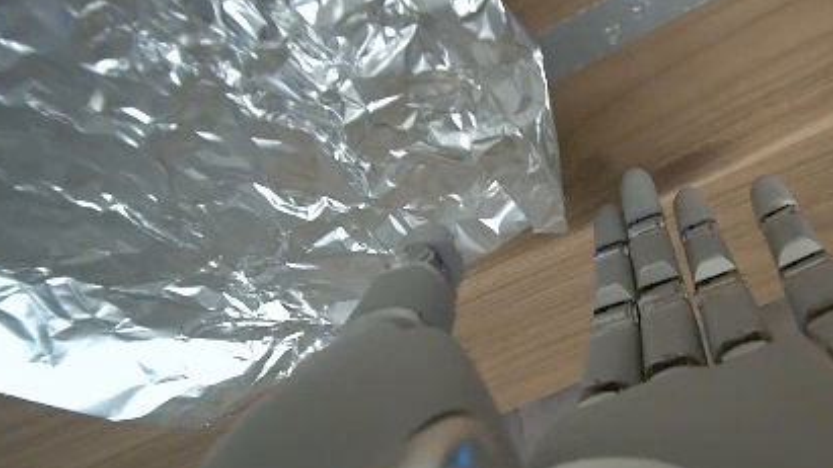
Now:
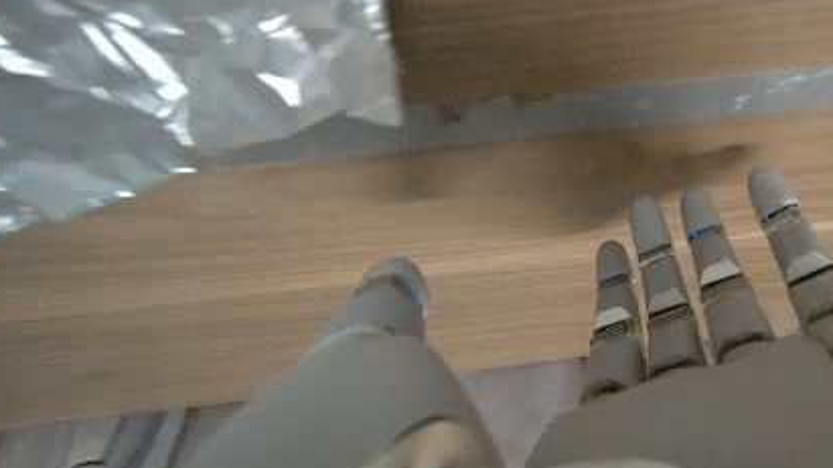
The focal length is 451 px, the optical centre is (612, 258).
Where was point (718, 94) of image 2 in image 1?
[587, 34]
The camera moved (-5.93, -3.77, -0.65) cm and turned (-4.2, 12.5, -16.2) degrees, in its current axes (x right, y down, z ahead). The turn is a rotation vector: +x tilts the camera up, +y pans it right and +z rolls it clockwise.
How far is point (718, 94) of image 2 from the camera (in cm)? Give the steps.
In image 1: (587, 34)
Lens distortion: small, but non-square pixels can throw off triangulation
Depth by eye ≈ 16.3 cm
